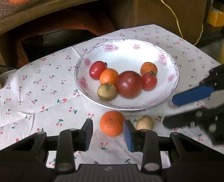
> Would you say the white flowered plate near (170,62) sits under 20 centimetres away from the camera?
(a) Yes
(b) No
b
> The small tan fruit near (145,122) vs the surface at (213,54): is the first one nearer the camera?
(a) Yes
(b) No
a
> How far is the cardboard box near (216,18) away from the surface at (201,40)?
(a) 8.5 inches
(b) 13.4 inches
b
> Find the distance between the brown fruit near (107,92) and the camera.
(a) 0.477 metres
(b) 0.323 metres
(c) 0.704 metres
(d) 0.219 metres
d
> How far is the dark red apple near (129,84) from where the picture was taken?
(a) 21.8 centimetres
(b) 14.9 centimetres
a
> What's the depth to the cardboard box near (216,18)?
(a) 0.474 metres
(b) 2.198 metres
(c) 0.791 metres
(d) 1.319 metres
c
